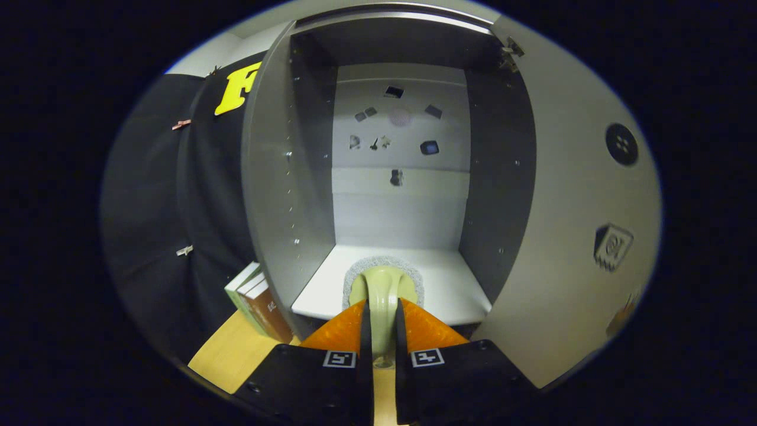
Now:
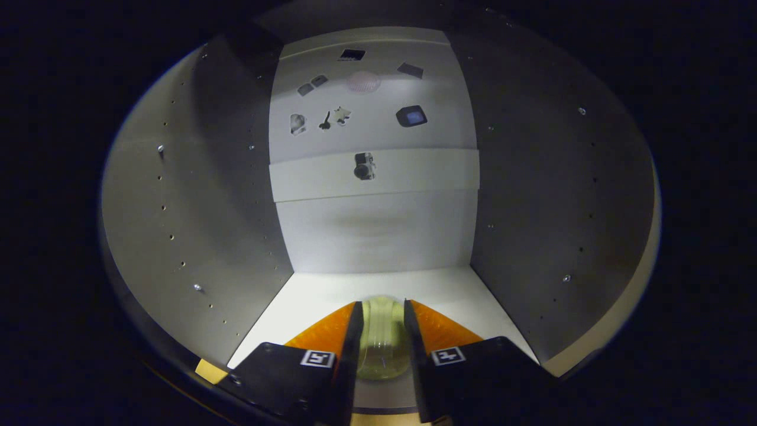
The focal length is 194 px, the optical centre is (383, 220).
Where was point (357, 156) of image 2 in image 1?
[393, 171]
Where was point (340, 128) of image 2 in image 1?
[384, 150]
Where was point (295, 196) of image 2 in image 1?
[348, 191]
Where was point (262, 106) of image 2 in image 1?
[327, 123]
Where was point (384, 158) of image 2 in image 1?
[410, 174]
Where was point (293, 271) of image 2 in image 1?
[335, 243]
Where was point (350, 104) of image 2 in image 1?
[391, 134]
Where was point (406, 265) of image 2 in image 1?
[414, 244]
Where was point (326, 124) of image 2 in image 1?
[374, 146]
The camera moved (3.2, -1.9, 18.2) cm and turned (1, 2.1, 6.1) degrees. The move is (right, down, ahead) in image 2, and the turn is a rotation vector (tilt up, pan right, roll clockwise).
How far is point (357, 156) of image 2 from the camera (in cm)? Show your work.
Same point in image 1: (393, 171)
Lens distortion: too large to triangulate
Depth by eye: about 28.0 cm
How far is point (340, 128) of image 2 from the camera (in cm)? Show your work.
Same point in image 1: (384, 150)
Lens distortion: too large to triangulate
Depth by eye: about 26.8 cm
